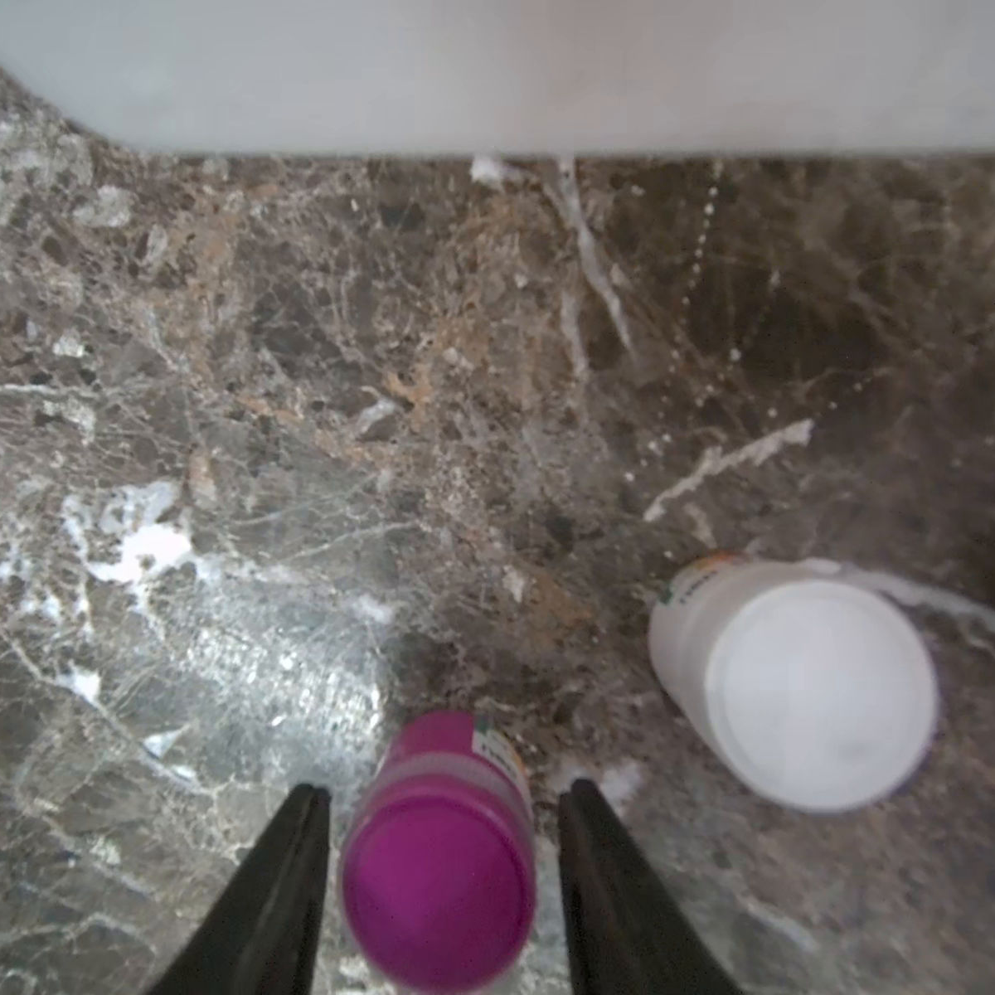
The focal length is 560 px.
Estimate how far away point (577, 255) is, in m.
0.12
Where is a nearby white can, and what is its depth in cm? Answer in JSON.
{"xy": [801, 689], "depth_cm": 8.4}
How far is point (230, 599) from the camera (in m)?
0.13
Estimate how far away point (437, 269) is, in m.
0.12
